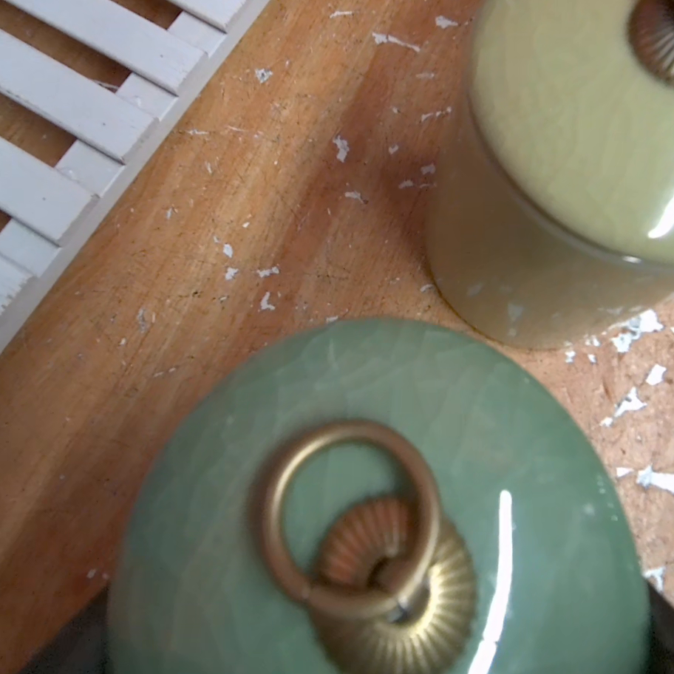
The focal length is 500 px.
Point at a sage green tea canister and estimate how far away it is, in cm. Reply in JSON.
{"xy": [452, 573], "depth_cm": 5.7}
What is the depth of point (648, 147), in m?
0.09
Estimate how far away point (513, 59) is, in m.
0.10
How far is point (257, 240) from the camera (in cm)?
17.9
